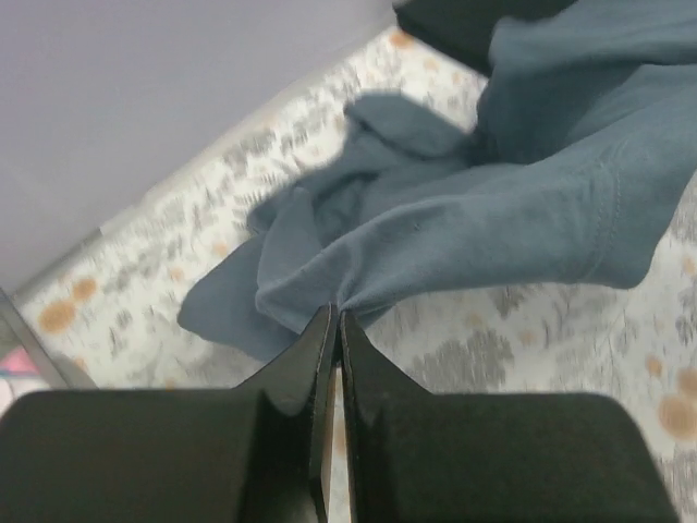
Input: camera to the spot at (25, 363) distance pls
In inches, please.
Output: ~16.6 in
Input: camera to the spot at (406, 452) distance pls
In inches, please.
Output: ~1.2 in
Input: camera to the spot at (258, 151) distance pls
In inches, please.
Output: ~22.5 in
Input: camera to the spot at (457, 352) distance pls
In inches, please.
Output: ~17.9 in
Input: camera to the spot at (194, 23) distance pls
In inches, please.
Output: ~17.9 in
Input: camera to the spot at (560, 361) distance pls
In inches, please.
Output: ~17.7 in
